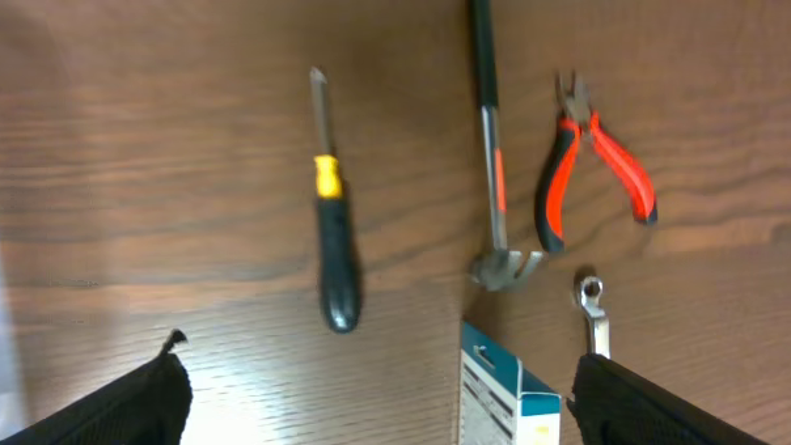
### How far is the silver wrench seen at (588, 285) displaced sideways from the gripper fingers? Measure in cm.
right: 13.5

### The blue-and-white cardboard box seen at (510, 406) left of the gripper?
Nope

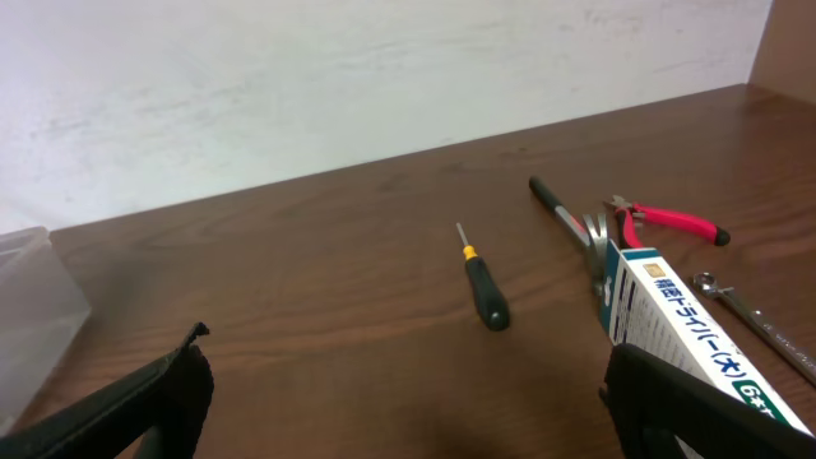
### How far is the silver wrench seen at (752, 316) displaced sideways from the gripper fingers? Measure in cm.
right: 23.1

